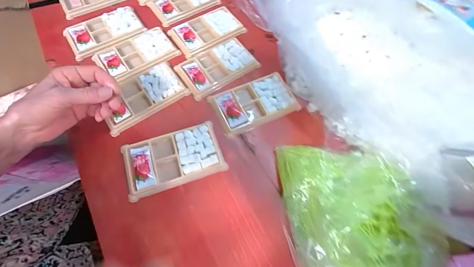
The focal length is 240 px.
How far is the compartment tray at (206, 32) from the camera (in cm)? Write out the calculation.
Edge pixels: (176, 45), (235, 17)
Actual size ≈ 12.7 cm
Size in pixels = √((235 − 176)² + (45 − 17)²) = 65 px
Depth = focal length × actual size ÷ size in pixels = 240 × 12.7 ÷ 65 = 46.9 cm
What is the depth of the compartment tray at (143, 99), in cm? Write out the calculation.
Edge pixels: (106, 121), (180, 78)
Actual size ≈ 14.1 cm
Size in pixels = √((180 − 106)² + (121 − 78)²) = 86 px
Depth = focal length × actual size ÷ size in pixels = 240 × 14.1 ÷ 86 = 39.3 cm
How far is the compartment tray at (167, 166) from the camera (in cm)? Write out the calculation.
Edge pixels: (126, 175), (217, 142)
Actual size ≈ 14.0 cm
Size in pixels = √((217 − 126)² + (175 − 142)²) = 97 px
Depth = focal length × actual size ÷ size in pixels = 240 × 14.0 ÷ 97 = 34.6 cm
